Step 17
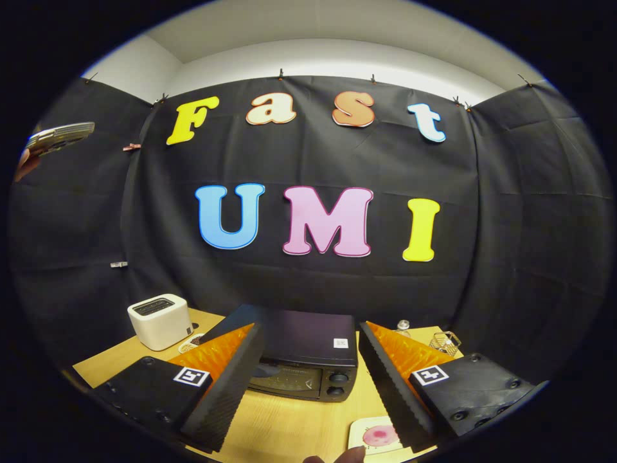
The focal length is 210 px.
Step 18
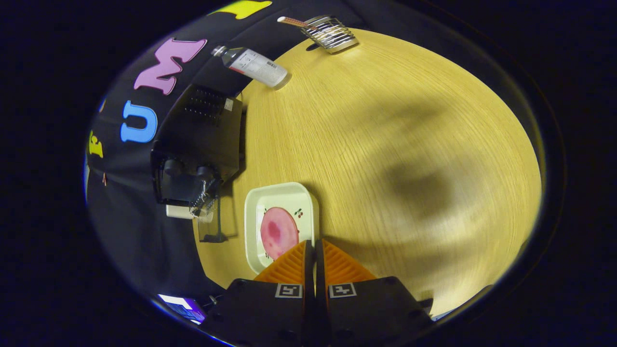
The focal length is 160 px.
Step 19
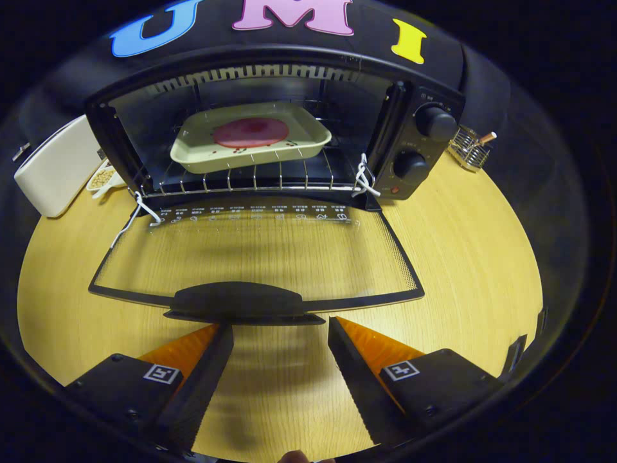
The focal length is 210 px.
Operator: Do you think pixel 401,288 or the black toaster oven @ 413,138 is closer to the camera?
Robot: It looks like the black toaster oven @ 413,138 is nearer.
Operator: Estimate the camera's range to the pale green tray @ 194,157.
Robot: I'd estimate 159 millimeters.
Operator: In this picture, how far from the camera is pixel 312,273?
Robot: I'd estimate 196 millimeters.
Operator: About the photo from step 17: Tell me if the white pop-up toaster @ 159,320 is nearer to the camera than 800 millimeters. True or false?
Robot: True.
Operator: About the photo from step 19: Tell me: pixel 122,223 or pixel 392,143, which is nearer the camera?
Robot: Pixel 392,143 is nearer.
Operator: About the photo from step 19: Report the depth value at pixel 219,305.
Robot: About 154 millimeters.
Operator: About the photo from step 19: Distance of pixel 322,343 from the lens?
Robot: I'd say 157 millimeters.
